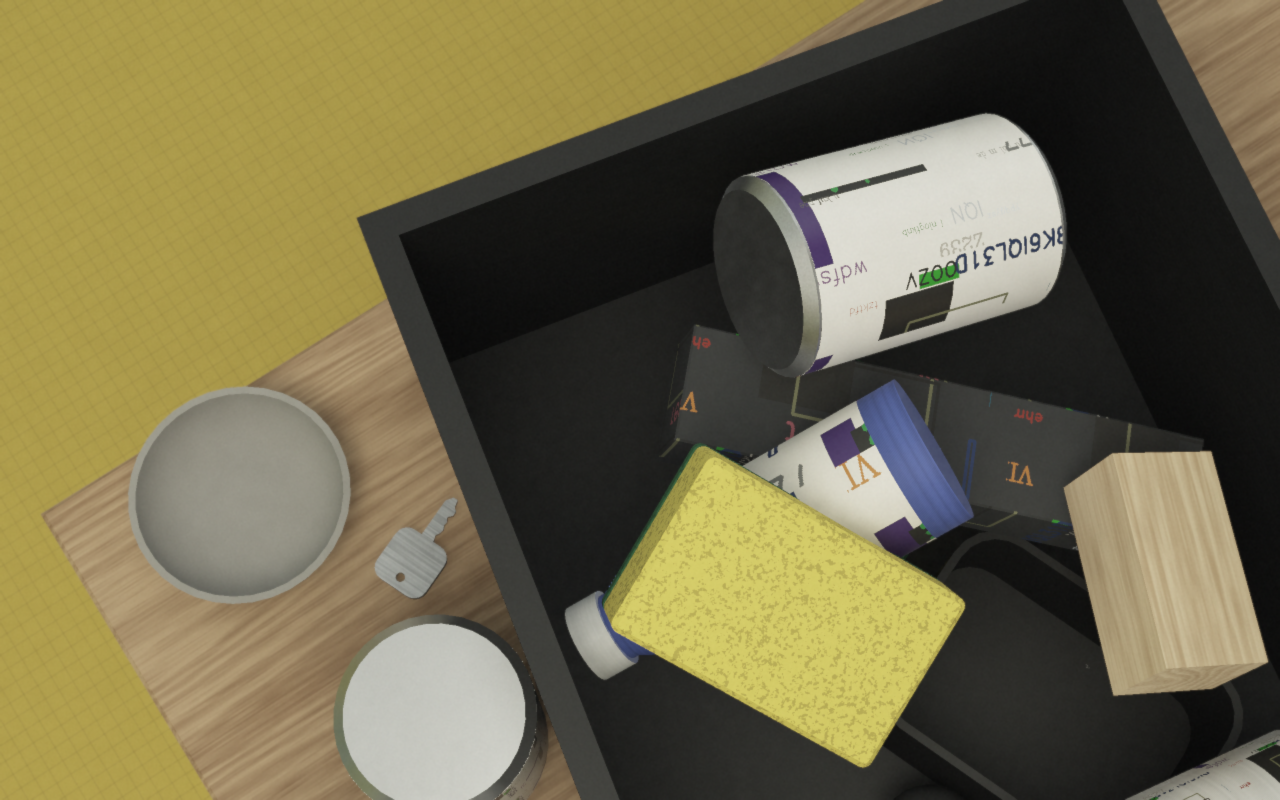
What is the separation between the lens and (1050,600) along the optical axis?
81.5cm

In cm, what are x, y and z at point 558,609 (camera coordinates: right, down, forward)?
(-3.4, 8.8, 83.4)

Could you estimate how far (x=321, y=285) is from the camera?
1.578m

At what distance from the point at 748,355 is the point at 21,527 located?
0.953m

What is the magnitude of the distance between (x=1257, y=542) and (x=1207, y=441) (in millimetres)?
45

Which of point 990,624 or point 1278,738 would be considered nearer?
point 1278,738

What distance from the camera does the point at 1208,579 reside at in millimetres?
700

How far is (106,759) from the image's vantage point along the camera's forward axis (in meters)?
1.481

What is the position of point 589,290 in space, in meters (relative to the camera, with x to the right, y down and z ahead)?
(-0.021, -0.047, 0.843)

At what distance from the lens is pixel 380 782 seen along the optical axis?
0.709 metres

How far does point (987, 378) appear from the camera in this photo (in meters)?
0.861

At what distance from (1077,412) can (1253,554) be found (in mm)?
112

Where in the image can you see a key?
(416, 555)

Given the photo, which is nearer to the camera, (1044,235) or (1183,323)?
(1044,235)

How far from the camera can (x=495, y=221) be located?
724 millimetres

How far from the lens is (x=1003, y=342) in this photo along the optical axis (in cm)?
86.5

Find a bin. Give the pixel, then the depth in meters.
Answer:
(1044,693), 0.822 meters

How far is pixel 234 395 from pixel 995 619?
1.093 feet

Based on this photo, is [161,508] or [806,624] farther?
[161,508]
